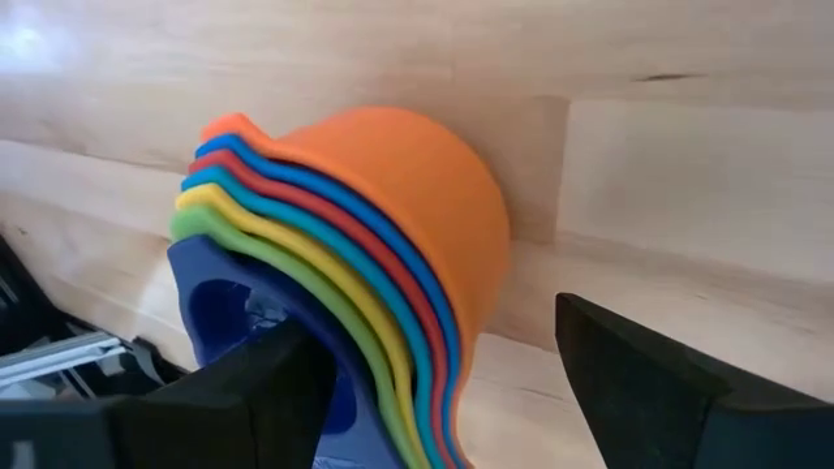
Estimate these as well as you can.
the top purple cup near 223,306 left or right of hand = left
